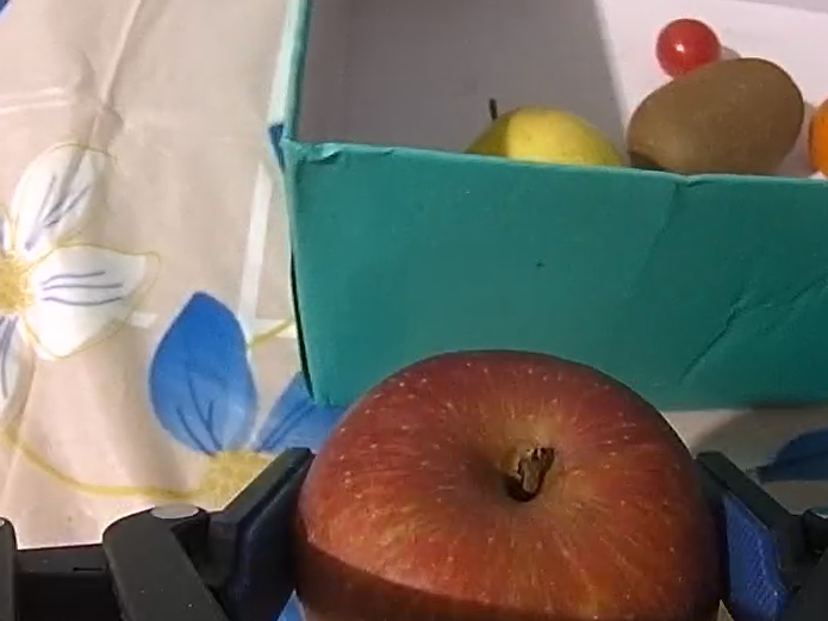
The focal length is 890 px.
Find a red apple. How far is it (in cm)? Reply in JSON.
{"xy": [505, 517], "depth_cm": 10.0}
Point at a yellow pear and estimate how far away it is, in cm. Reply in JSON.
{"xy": [547, 136], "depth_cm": 24.5}
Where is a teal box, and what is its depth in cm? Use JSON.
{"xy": [738, 279], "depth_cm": 20.1}
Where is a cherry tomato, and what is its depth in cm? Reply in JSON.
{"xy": [686, 47], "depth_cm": 33.2}
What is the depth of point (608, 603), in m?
0.095
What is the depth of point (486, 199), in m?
0.174
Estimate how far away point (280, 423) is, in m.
0.246
